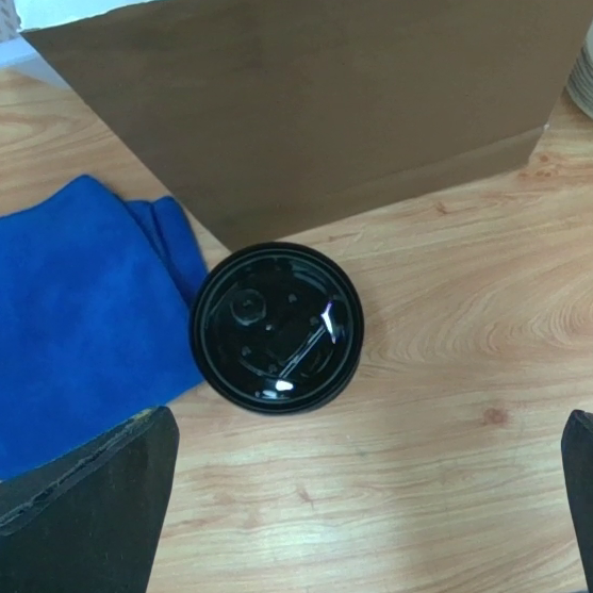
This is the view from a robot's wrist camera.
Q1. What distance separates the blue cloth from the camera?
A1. Approx. 42.3 centimeters.

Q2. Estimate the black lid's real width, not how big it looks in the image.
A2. Approx. 8.9 centimeters.

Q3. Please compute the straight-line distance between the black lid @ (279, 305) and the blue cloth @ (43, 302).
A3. Approx. 16.0 centimeters.

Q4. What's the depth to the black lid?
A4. Approx. 37.3 centimeters.

